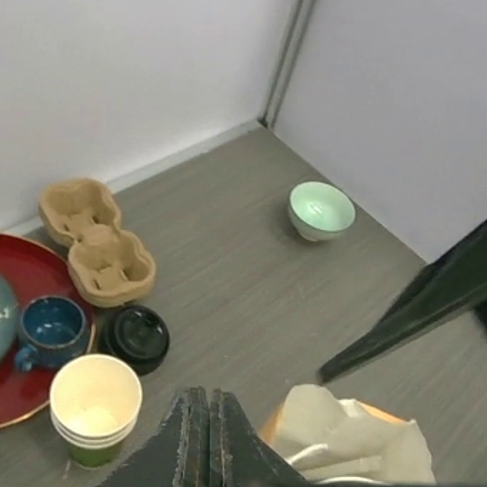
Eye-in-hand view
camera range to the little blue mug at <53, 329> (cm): 71.5
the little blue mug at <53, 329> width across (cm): 8.1
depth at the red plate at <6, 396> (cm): 67.4
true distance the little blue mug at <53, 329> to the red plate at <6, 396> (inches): 4.0
